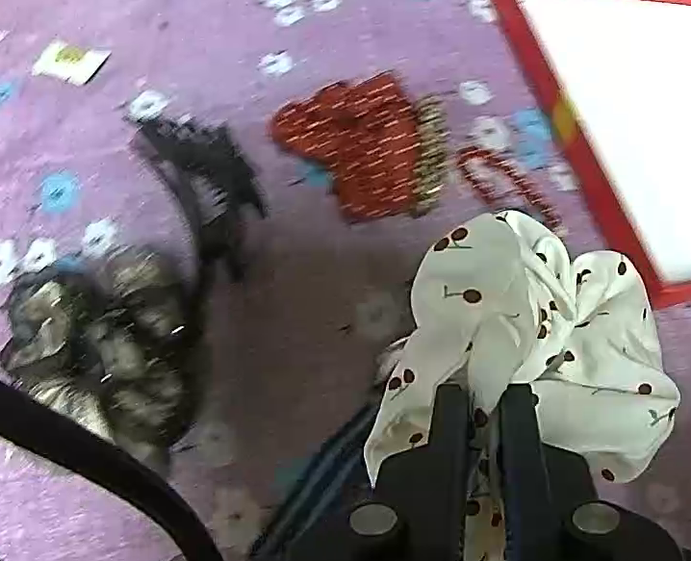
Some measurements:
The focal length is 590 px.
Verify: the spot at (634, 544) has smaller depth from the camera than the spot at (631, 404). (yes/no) Yes
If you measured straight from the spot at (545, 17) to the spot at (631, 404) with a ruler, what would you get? 35.8 cm
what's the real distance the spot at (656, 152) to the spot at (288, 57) 25.1 cm
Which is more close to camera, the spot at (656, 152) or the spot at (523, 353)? The spot at (523, 353)
